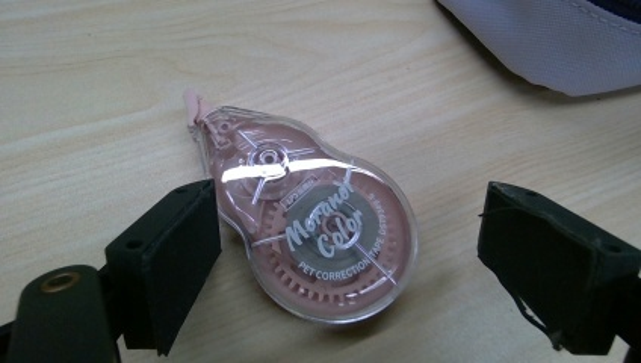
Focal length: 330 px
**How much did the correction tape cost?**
The photo doesn't show its price, so I can't tell.

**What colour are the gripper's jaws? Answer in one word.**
Black

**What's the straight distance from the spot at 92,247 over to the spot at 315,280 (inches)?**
2.8 in.

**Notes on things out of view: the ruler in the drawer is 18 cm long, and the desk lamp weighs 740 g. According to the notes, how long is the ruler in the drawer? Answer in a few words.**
18 cm

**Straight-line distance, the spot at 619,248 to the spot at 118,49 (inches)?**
6.8 in.

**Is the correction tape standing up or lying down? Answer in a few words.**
Lying down on its side

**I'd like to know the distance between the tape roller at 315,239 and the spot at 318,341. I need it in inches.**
1.2 in.

